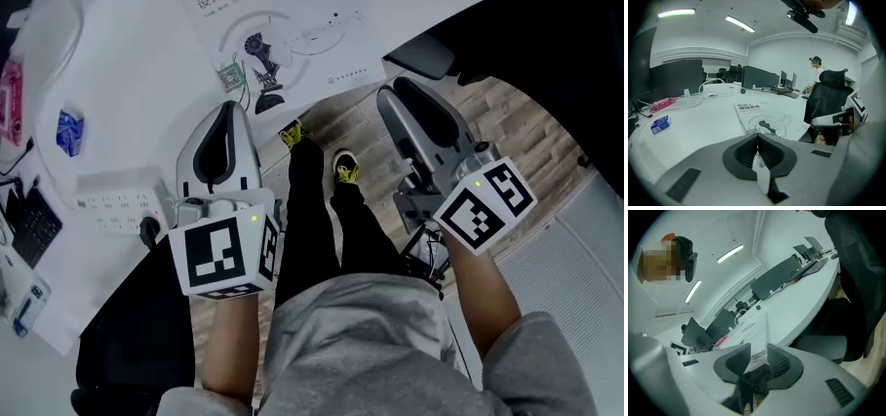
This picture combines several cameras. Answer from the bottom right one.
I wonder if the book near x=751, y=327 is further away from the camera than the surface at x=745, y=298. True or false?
false
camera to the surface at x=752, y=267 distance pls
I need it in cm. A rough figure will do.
about 297 cm
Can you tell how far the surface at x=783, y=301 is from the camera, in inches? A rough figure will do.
about 12 in
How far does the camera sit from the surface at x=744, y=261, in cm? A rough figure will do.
about 280 cm
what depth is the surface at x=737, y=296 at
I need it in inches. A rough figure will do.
about 147 in
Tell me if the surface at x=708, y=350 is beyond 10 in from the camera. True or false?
true
